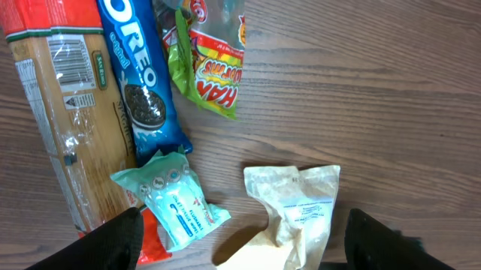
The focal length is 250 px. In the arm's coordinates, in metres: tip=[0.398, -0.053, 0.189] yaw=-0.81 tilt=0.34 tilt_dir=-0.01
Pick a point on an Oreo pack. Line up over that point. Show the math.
Oreo pack: pixel (134, 46)
Going straight down, the gripper lands at: (199, 128)
Offset right in the picture ≈ -0.059 m
Offset up in the picture ≈ 0.083 m
Picture right, in the arm's axes = (cos(yaw), sin(yaw)) = (cos(-0.81), sin(-0.81)) = (0.689, -0.724)
Picture up, in the arm's axes = (-sin(yaw), cos(yaw)) = (0.724, 0.689)
Move = offset right × picture right + offset up × picture up = -0.059 × (0.689, -0.724) + 0.083 × (0.724, 0.689) = (0.019, 0.100) m
Goal = tip + move = (0.398, -0.053) + (0.019, 0.100) = (0.417, 0.047) m
Distance to move = √(0.019² + 0.100²) = 0.102 m
Lined up before the move (within 0.02 m)? 0.102 ≥ 0.02, so no
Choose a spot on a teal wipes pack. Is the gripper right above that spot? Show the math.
Teal wipes pack: pixel (162, 182)
Going straight down, the gripper lands at: (199, 128)
Offset right in the picture ≈ -0.041 m
Offset up in the picture ≈ -0.043 m
Picture right, in the arm's axes = (cos(yaw), sin(yaw)) = (cos(-0.81), sin(-0.81)) = (0.689, -0.724)
Picture up, in the arm's axes = (-sin(yaw), cos(yaw)) = (0.724, 0.689)
Move = offset right × picture right + offset up × picture up = -0.041 × (0.689, -0.724) + (-0.043) × (0.724, 0.689) = (-0.059, 0.000) m
Goal = tip + move = (0.398, -0.053) + (-0.059, 0.000) = (0.339, -0.053) m
Distance to move = √((-0.059)² + 0.000²) = 0.059 m
Lined up (within 0.02 m)? 0.059 ≥ 0.02, so no
